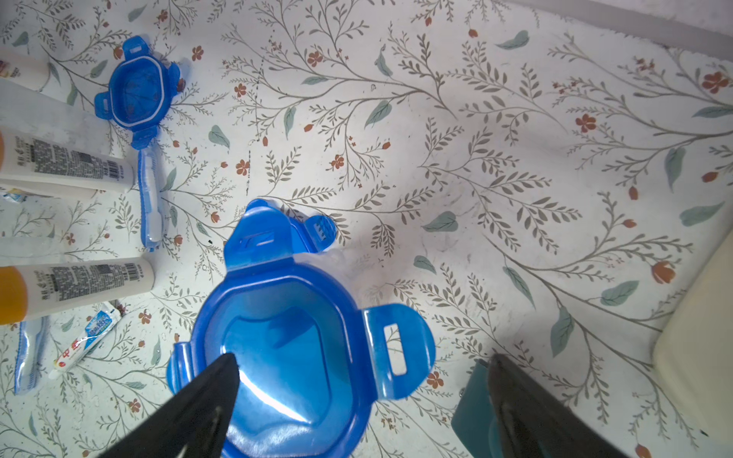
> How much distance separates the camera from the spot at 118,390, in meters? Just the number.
0.303
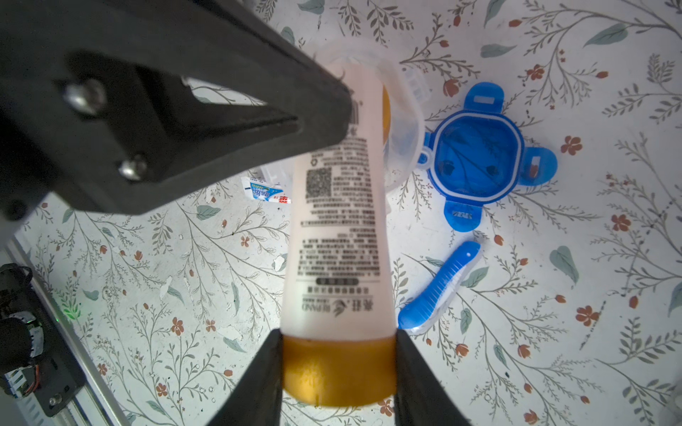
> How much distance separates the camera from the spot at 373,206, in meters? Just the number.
0.090
